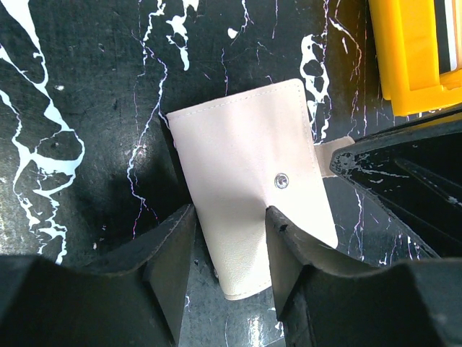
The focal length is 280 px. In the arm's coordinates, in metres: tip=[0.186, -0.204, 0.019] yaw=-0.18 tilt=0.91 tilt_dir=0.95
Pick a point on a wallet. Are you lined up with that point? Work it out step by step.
Wallet: pixel (245, 188)
Spot straight below the gripper: (228, 212)
Error right in the picture ≈ 0.007 m
Error up in the picture ≈ 0.012 m
Picture right, in the arm's axes = (cos(yaw), sin(yaw)) = (cos(-0.18), sin(-0.18)) = (0.984, -0.179)
Picture up, in the arm's axes = (-sin(yaw), cos(yaw)) = (0.179, 0.984)
Move = error right × picture right + error up × picture up = 0.007 × (0.984, -0.179) + 0.012 × (0.179, 0.984) = (0.009, 0.011) m
Goal = tip + move = (0.186, -0.204) + (0.009, 0.011) = (0.195, -0.193) m
Length of the move = √(0.009² + 0.011²) = 0.014 m
Lined up (within 0.02 m)? 0.014 < 0.02, so yes
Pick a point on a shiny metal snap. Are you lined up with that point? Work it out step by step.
Shiny metal snap: pixel (281, 181)
Spot straight below the gripper: (228, 212)
Error right in the picture ≈ 0.028 m
Error up in the picture ≈ 0.016 m
Picture right, in the arm's axes = (cos(yaw), sin(yaw)) = (cos(-0.18), sin(-0.18)) = (0.984, -0.179)
Picture up, in the arm's axes = (-sin(yaw), cos(yaw)) = (0.179, 0.984)
Move = error right × picture right + error up × picture up = 0.028 × (0.984, -0.179) + 0.016 × (0.179, 0.984) = (0.030, 0.011) m
Goal = tip + move = (0.186, -0.204) + (0.030, 0.011) = (0.216, -0.193) m
Length of the move = √(0.030² + 0.011²) = 0.032 m
Lined up (within 0.02 m)? 0.032 ≥ 0.02, so no
